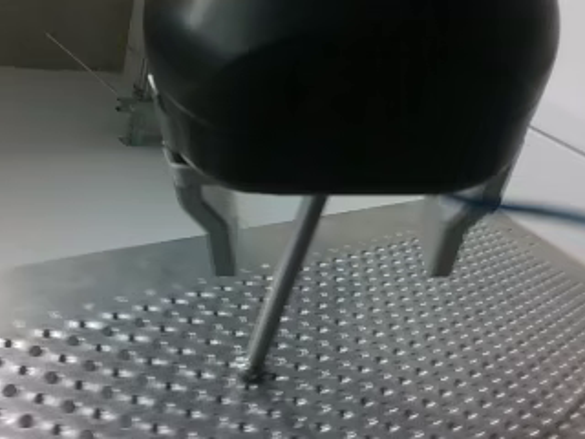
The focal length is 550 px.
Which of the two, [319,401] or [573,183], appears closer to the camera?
[319,401]

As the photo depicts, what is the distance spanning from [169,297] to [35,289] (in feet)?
0.257

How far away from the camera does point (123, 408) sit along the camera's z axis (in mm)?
274

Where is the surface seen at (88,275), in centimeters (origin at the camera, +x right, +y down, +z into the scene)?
(-12.9, 3.5, 35.2)

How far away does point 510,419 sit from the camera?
359mm

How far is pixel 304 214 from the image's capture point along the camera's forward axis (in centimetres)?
27.0

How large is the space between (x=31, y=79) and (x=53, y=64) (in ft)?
0.483

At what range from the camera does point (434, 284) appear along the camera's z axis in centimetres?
48.5

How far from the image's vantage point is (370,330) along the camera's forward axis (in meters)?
0.396

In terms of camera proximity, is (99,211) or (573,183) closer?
(573,183)

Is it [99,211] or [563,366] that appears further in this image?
[99,211]

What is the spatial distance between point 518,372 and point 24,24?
2.404 meters

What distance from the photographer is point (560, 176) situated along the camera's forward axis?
3.510ft

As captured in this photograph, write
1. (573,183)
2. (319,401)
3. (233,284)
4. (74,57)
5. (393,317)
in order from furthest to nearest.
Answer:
(74,57)
(573,183)
(393,317)
(233,284)
(319,401)

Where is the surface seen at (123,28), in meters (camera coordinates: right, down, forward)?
(-0.759, -0.857, 2.531)

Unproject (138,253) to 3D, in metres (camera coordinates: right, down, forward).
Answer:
(-0.108, 0.024, 0.388)

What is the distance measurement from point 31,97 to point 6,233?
3.003 feet

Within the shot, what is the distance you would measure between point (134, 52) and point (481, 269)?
234.2 centimetres

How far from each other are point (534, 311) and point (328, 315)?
0.219 meters

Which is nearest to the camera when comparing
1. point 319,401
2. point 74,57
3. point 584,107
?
point 319,401

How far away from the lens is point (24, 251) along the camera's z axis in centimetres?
140.4

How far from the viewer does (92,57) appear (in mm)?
2511

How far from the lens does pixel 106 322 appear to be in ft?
1.053
